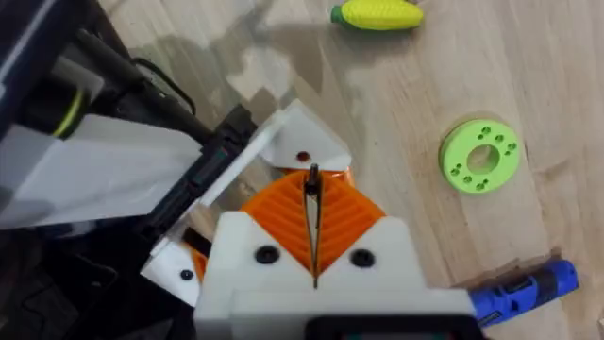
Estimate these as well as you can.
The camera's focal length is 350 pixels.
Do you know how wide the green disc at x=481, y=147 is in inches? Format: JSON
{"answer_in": 4}
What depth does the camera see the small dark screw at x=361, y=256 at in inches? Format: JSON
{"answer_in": 5}
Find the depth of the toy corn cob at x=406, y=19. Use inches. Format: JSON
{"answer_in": 13}
